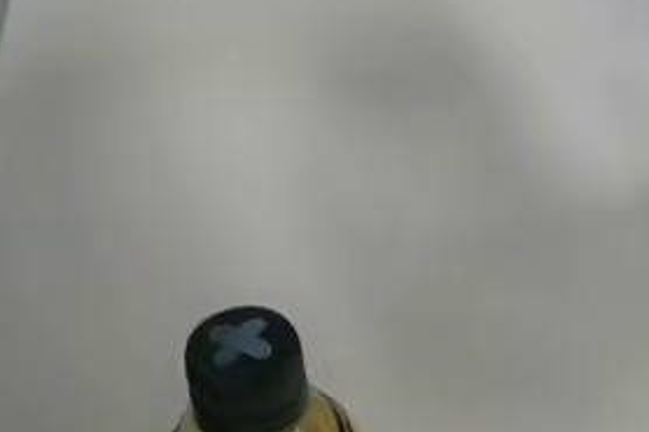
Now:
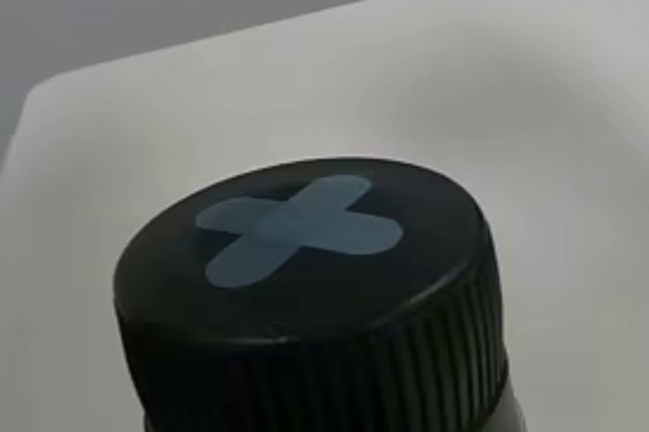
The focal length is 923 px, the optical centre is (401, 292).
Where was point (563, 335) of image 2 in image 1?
[417, 286]
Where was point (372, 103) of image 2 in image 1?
[314, 52]
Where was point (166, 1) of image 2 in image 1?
out of view
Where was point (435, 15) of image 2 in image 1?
out of view
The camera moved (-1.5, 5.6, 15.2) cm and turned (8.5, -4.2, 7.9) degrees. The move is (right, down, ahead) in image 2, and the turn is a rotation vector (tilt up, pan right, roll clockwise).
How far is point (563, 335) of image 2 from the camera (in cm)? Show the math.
Match in image 1: (417, 286)
Lens distortion: small
Corrected for the turn = (417, 286) rotated by (-8.5, 4.2, -7.9) degrees = (494, 417)
Shift in y = 417 - 335 = 82 px
Pixels from centre = 417 - 292 = 125 px
Depth = (focal length × move down - pixels from centre × move ahead) / shift = (923 × 5.6 - 125 × 15.2) / 82 = (5168.8 - 1900) / 82 = 3268.8 / 82 = 39.9 cm
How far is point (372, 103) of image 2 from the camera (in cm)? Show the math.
Match in image 1: (314, 52)
Lens distortion: small
Corrected for the turn = (314, 52) rotated by (-8.5, 4.2, -7.9) degrees = (361, 203)
Shift in y = 203 - 103 = 100 px
Pixels from centre = 203 - 292 = -89 px
Depth = (focal length × move down - pixels from centre × move ahead) / shift = (923 × 5.6 - (-89) × 15.2) / 100 = (5168.8 - (-1352.8)) / 100 = 6521.6 / 100 = 65.2 cm
